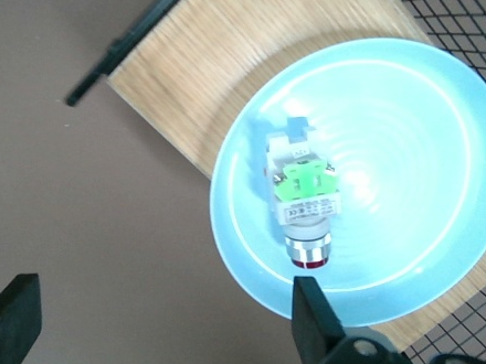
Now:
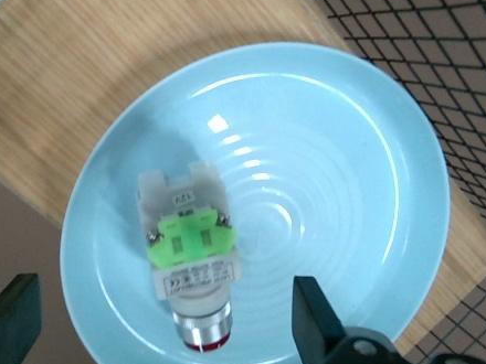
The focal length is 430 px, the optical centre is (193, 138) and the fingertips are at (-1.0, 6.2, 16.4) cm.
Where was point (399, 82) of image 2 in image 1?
[473, 68]
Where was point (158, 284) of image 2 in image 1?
[281, 213]
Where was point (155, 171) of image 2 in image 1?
[279, 132]
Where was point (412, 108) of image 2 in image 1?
[483, 89]
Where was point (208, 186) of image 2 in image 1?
[318, 145]
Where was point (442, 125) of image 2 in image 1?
out of view
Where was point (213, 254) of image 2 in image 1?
[322, 194]
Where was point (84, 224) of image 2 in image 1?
[226, 173]
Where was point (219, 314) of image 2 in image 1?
[321, 241]
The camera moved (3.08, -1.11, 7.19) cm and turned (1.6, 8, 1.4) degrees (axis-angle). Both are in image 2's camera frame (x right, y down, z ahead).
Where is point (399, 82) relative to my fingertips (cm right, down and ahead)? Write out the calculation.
Match in image 1: (473, 68)
Lens distortion: small
Without the rotation = (473, 68) rotated by (-1.6, -8, -1.4) degrees = (392, 79)
Parallax in x = 392 - 399 = -7 px, too small to triangulate
Estimated depth: about 19.5 cm
Right of the camera = (x - centre x) * depth / focal length = (399 - 193) * 19.5 / 430 = 9.3 cm
Down from the camera = (y - centre y) * depth / focal length = (82 - 138) * 19.5 / 430 = -2.5 cm
Offset = (right, down, depth) - fingertips = (9.3, -2.5, 19.5) - (-1.0, 6.2, 16.4) = (10.3, -8.7, 3.1) cm
Is that point where the fingertips would close? no
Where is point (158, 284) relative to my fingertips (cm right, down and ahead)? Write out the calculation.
Match in image 1: (281, 213)
Lens distortion: small
Without the rotation = (281, 213) rotated by (-1.6, -8, -1.4) degrees = (222, 223)
Parallax in x = 222 - 158 = 64 px
Pixels from centre = 222 - 193 = 29 px
Depth = (focal length * move right - pixels from centre * move ahead) / parallax = (430 * 3.08 - 29 * 7.19) / 64 = (1324.4 - 208.51) / 64 = 1115.89 / 64 = 17.4 cm
Right of the camera = (x - centre x) * depth / focal length = (158 - 193) * 17.4 / 430 = -1.4 cm
Down from the camera = (y - centre y) * depth / focal length = (284 - 138) * 17.4 / 430 = 5.9 cm
Offset = (right, down, depth) - fingertips = (-1.4, 5.9, 17.4) - (-1.0, 6.2, 16.4) = (-0.4, -0.3, 1.0) cm
Is that point where the fingertips would close? maybe
